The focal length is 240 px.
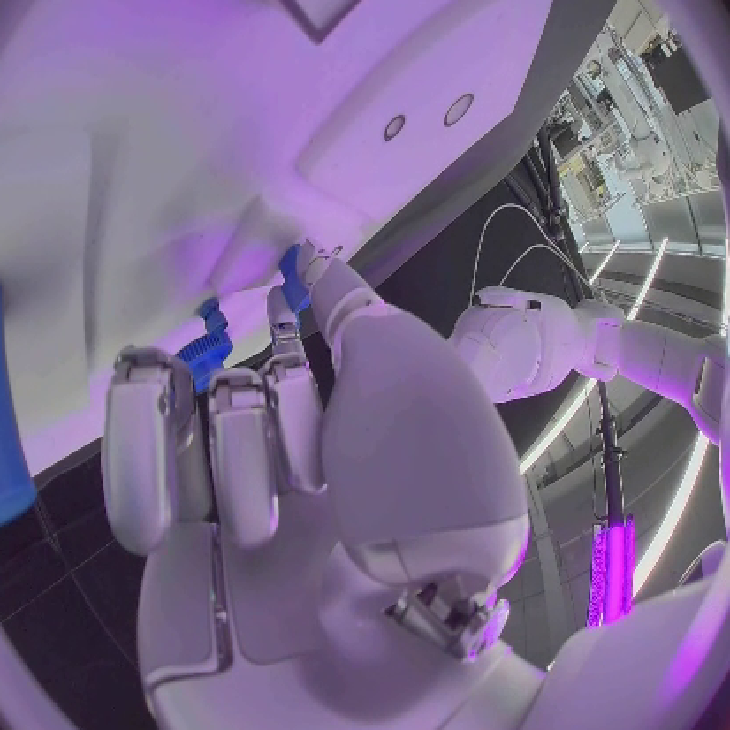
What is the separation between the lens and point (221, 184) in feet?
0.199

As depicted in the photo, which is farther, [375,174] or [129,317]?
[375,174]

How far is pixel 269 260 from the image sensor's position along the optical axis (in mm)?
118

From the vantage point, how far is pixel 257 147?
0.059m

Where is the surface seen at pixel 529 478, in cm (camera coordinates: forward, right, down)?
(236.2, 194.8, 109.0)

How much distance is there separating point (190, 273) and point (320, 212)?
72 millimetres

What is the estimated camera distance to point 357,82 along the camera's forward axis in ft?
0.195

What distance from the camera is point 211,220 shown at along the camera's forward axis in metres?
0.070

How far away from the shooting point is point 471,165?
216mm

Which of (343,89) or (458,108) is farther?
(458,108)

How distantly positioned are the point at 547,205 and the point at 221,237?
0.736 meters

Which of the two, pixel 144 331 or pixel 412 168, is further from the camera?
pixel 412 168

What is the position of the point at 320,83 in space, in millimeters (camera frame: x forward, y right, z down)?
(52, -12, -70)

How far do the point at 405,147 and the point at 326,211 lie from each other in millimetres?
53

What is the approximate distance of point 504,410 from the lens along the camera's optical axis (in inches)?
40.66

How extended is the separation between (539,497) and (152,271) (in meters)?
3.084

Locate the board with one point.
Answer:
(195, 78)

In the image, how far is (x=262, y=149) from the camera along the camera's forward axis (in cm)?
6.1
